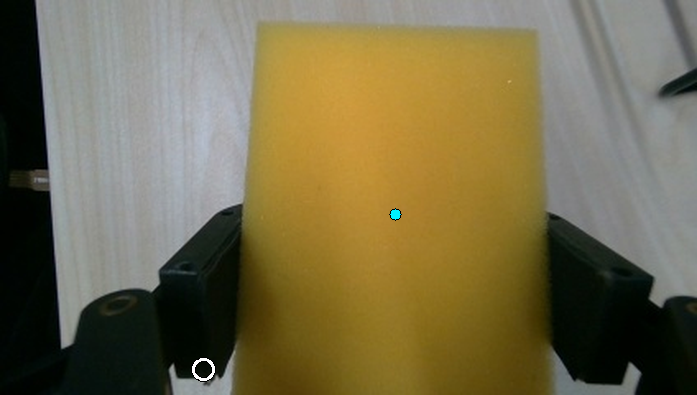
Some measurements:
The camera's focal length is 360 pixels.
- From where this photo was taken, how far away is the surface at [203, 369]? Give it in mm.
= 68
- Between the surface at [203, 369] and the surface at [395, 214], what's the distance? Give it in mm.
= 48
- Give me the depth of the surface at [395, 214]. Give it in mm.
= 75
